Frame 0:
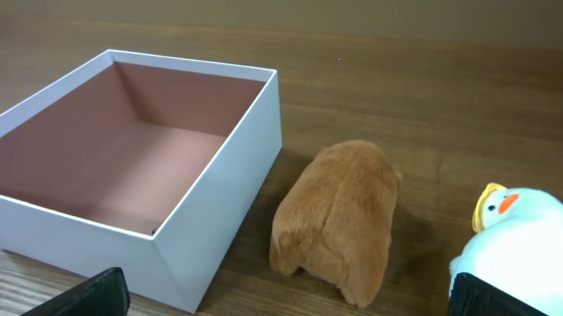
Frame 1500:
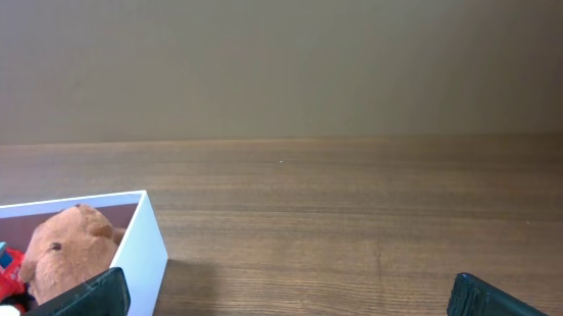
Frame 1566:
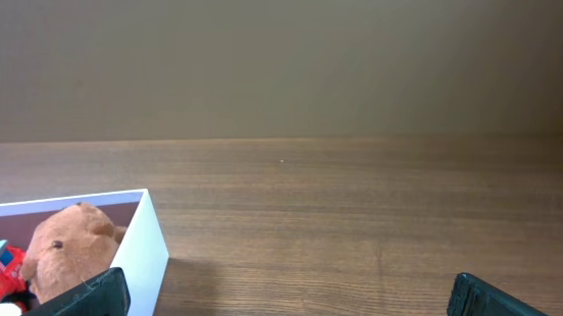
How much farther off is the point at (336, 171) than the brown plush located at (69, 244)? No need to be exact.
10 inches
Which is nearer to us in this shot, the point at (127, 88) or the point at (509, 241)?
the point at (509, 241)
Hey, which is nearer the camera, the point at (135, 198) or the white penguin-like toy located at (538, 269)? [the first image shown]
the white penguin-like toy located at (538, 269)
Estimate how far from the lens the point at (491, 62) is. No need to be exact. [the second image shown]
21 inches
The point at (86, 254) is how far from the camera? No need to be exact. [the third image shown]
10 inches
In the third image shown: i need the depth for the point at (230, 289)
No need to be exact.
13 inches
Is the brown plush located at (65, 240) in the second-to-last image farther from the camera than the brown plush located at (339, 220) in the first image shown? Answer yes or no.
yes
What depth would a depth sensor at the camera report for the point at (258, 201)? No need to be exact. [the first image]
12 inches
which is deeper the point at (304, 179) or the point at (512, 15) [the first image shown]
the point at (512, 15)
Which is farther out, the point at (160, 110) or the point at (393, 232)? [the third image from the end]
the point at (160, 110)
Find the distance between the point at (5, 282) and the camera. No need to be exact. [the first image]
10 inches
